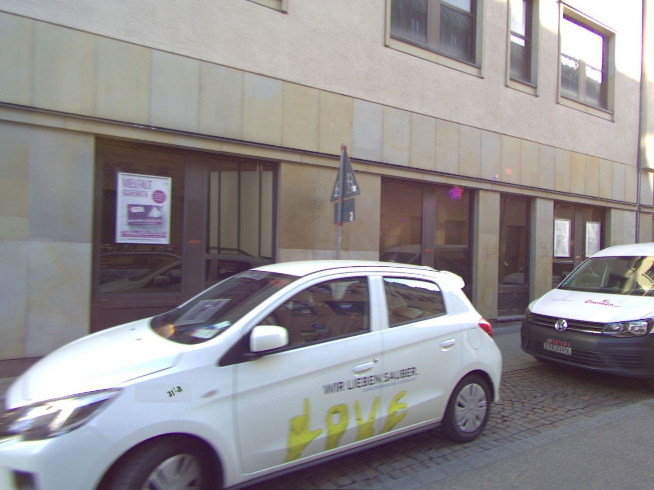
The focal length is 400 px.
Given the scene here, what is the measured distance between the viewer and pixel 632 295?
15.9 feet

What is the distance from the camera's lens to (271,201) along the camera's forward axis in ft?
20.3

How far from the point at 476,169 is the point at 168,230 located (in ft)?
19.3

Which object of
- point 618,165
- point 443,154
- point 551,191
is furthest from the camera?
point 618,165

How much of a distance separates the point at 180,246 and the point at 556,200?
8.52 metres

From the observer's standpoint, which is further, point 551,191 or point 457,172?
point 551,191

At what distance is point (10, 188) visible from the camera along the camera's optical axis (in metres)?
4.60

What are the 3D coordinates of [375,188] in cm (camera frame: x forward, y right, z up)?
(693, 84, 93)

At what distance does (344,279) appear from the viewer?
121 inches

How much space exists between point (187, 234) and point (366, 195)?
2.93 metres

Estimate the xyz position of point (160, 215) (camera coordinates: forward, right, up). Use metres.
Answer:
(5.43, -2.22, 0.37)

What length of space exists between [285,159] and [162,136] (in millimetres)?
1747

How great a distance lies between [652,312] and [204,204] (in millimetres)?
5752

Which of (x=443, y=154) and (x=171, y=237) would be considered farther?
(x=443, y=154)

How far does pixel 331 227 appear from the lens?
6.46 m

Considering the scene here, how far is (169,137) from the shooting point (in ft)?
17.5

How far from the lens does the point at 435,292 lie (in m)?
3.51

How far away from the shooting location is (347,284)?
308 cm

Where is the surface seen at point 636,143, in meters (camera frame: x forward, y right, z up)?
(10.85, 8.49, 2.67)

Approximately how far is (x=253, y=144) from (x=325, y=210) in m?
1.46

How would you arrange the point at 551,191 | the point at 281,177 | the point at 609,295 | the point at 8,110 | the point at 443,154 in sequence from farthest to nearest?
the point at 551,191
the point at 443,154
the point at 281,177
the point at 609,295
the point at 8,110

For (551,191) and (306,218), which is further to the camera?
(551,191)

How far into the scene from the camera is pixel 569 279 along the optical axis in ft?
20.3
